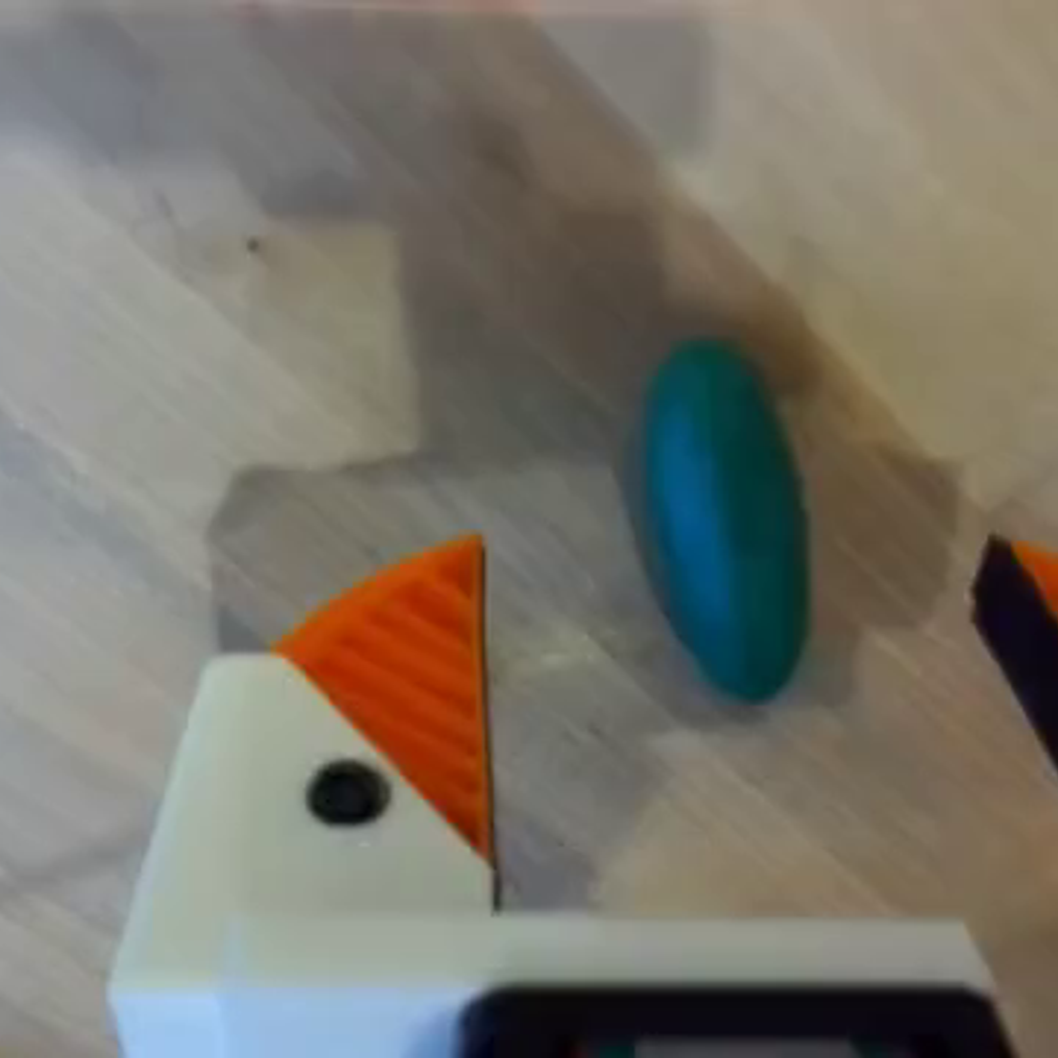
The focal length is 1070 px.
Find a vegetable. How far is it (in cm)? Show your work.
Pixel: (721, 515)
Endpoints: (667, 357), (778, 689)
Apparent size = sqrt((778 - 667)**2 + (689 - 357)**2) = 350 px
Real size ~ 8.3 cm
Distance from the camera = focal length * real size / apparent size = 1070 * 8.3 / 350 = 25.4 cm
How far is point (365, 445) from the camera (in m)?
0.245
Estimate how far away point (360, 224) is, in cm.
23.2
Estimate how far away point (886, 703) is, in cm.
28.8
